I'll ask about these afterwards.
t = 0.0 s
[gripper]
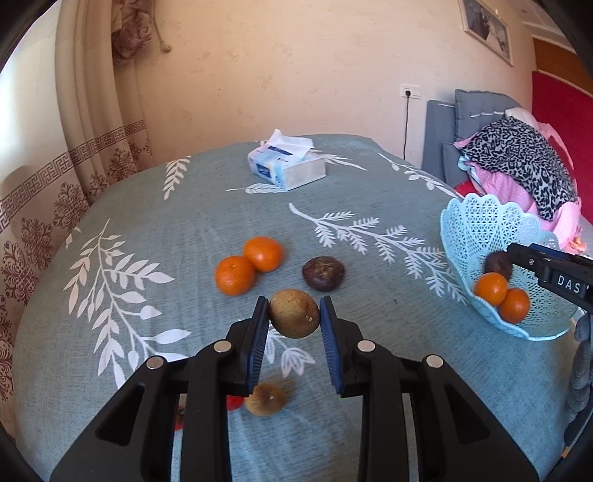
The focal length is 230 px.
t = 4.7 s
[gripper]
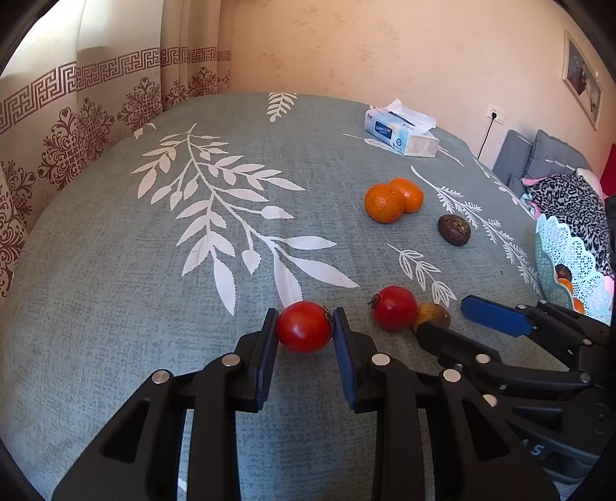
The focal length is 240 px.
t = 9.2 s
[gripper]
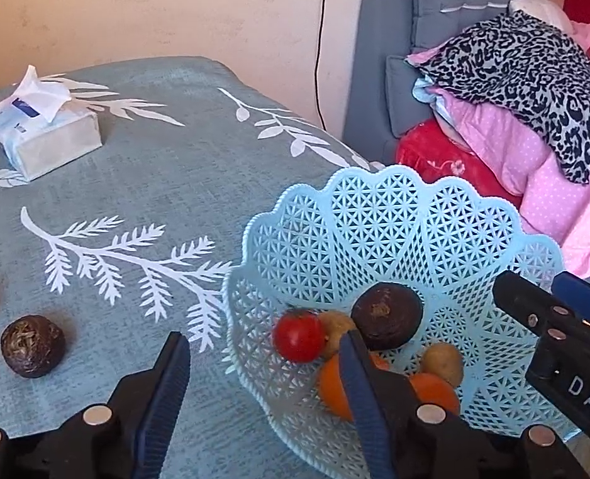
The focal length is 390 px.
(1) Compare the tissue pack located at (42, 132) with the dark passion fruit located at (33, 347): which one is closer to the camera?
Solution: the dark passion fruit
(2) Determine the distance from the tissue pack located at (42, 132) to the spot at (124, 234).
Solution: The distance is about 14.0 centimeters.
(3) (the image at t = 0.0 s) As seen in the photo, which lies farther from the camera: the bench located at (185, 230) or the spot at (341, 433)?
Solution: The bench located at (185, 230), it's more distant.
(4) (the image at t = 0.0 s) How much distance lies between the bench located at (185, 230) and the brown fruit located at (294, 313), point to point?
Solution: Approximately 25.7 centimeters.
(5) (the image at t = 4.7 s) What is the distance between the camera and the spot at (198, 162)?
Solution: The depth is 25.3 centimeters.
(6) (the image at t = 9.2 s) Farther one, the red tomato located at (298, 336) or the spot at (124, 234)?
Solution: The spot at (124, 234) is further.
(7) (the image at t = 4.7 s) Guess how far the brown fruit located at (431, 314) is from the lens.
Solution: Estimated at 13.3 centimeters.
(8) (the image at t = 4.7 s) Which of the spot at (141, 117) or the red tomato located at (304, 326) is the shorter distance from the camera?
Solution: The red tomato located at (304, 326) is in front.
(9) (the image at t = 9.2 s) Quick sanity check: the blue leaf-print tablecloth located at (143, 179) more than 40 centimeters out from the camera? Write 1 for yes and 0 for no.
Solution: 0
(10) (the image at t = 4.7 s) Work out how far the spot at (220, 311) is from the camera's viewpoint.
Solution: 13.7 centimeters, roughly.
